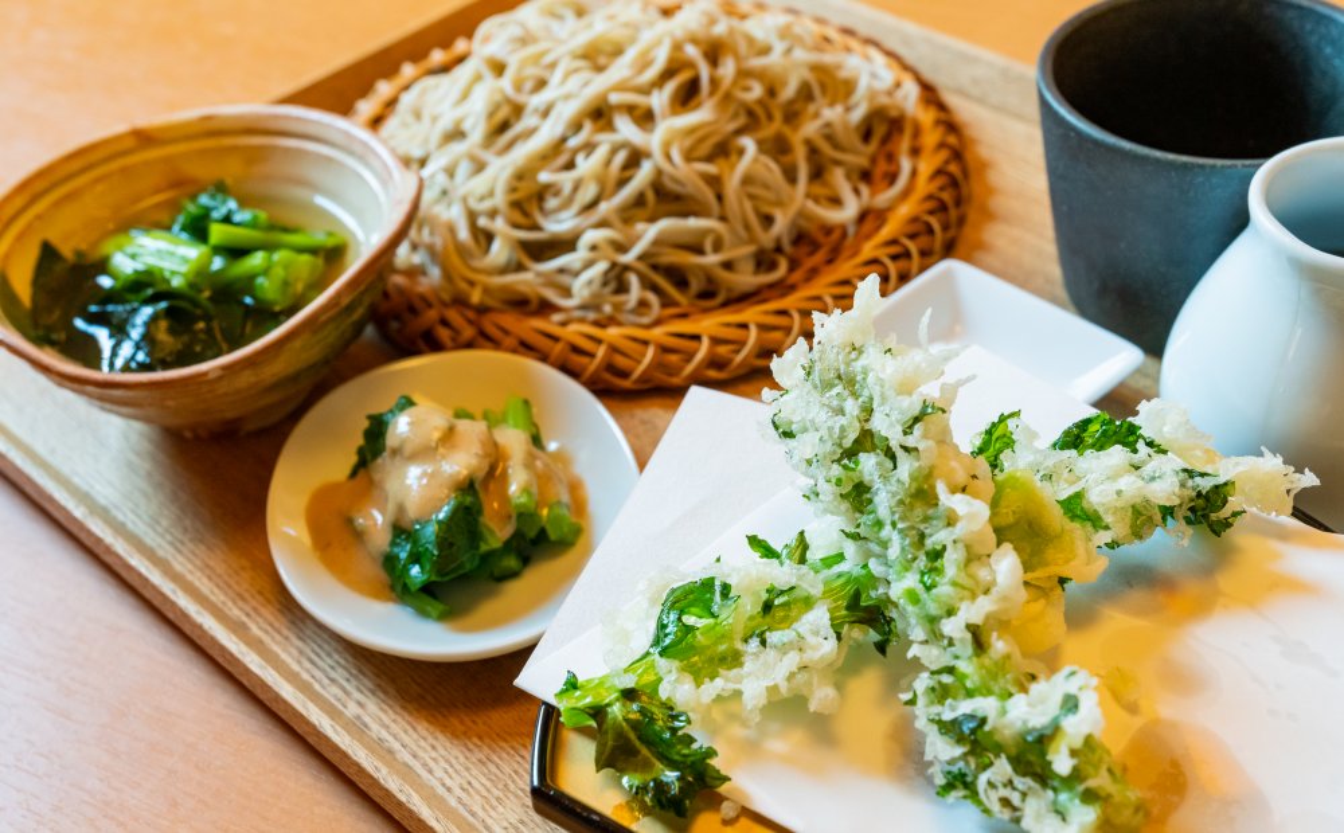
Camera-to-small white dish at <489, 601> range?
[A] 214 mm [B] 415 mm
[B]
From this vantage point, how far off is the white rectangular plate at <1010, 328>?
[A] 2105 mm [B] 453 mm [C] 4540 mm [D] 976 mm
[B]
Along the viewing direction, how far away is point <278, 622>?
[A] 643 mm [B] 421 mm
[B]
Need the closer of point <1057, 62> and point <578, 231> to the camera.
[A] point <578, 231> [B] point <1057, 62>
[B]
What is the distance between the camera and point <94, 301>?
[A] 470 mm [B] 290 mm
[A]
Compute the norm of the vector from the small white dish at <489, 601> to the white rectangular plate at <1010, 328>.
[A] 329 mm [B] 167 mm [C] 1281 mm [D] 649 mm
[B]
